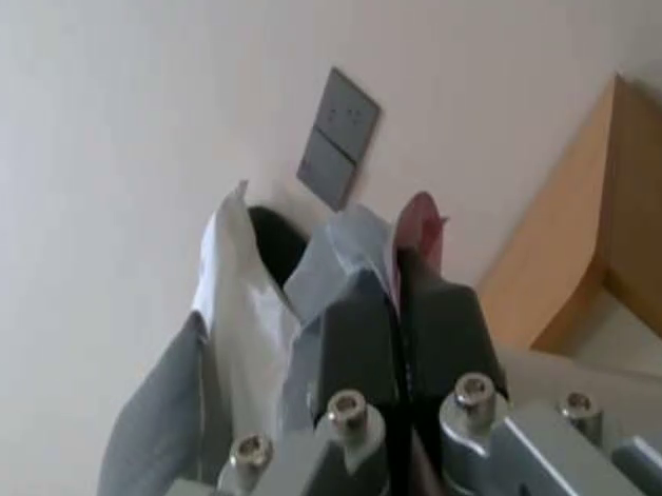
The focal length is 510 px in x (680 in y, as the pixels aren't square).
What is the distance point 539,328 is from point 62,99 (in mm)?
1085

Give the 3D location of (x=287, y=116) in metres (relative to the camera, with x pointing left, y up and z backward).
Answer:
(0.072, 0.167, -0.864)

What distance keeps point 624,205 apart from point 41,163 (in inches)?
49.92

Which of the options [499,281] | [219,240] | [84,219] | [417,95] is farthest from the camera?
[84,219]

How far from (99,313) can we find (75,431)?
1.905 ft

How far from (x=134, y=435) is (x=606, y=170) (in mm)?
705

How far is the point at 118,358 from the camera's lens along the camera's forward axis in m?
1.457

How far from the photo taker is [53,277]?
1.453m

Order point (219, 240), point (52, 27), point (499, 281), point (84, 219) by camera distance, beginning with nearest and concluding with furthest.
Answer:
point (499, 281), point (219, 240), point (52, 27), point (84, 219)

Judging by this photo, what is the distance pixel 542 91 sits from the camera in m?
0.646

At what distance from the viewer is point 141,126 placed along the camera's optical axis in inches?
40.97

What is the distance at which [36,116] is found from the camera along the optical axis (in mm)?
1197

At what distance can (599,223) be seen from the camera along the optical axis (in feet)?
1.230

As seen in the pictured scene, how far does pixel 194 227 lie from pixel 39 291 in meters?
0.710

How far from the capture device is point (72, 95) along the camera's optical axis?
110.4 centimetres

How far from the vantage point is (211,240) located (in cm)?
89.9

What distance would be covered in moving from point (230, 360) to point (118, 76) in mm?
490

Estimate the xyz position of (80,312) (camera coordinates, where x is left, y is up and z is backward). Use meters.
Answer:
(0.680, -0.129, -1.453)

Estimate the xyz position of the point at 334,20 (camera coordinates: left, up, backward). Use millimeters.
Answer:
(-6, 255, -753)

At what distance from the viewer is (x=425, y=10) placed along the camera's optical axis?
26.74 inches

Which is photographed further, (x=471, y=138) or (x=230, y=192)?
(x=230, y=192)

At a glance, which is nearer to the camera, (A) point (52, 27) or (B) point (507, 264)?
(B) point (507, 264)

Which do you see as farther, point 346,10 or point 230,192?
point 230,192
